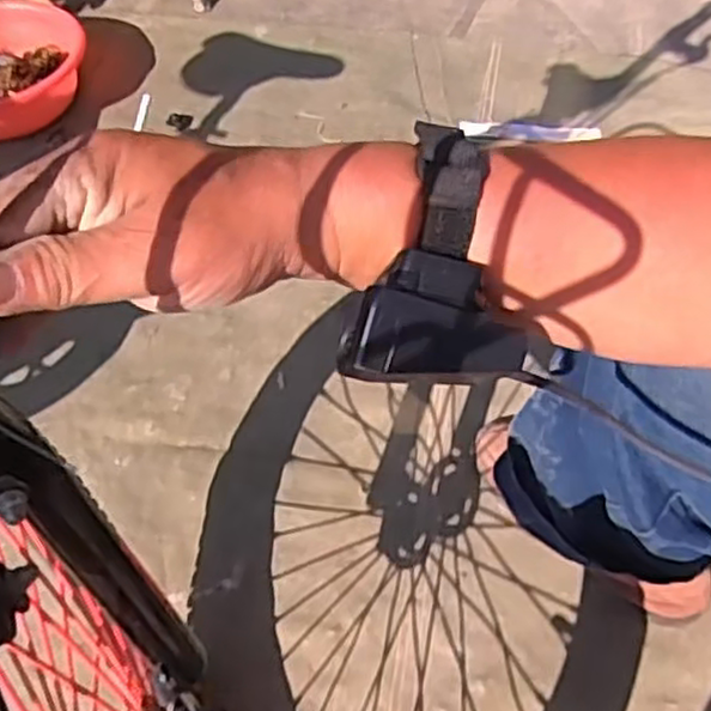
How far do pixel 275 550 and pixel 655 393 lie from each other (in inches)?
20.18

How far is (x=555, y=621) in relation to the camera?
0.773m

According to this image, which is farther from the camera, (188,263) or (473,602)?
(473,602)

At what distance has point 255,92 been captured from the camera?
120.8 cm

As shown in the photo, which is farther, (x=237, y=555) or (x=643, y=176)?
(x=237, y=555)

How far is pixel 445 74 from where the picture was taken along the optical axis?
124.0 centimetres

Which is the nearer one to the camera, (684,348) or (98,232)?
(98,232)

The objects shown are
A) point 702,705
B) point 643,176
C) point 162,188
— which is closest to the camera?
point 162,188

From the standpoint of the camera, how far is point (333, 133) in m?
1.172

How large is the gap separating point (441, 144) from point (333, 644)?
0.587 meters

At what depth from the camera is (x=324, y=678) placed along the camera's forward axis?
77.1 centimetres

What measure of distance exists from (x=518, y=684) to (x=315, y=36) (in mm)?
970

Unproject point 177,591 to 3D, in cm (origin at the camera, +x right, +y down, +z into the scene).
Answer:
(-16.7, 22.0, 81.7)

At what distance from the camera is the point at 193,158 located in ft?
0.926

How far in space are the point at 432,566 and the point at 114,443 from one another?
1.175ft

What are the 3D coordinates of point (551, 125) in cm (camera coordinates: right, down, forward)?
(28.2, -33.2, 115.5)

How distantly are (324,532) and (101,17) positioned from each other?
967mm

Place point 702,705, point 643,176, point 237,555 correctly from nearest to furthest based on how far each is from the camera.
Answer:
1. point 643,176
2. point 702,705
3. point 237,555

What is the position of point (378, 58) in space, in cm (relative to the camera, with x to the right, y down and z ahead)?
(3.6, -46.7, 125.8)

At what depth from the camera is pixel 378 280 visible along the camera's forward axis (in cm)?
32.0

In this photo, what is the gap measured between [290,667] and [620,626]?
0.300m

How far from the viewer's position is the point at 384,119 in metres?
1.161

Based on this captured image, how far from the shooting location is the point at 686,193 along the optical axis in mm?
308
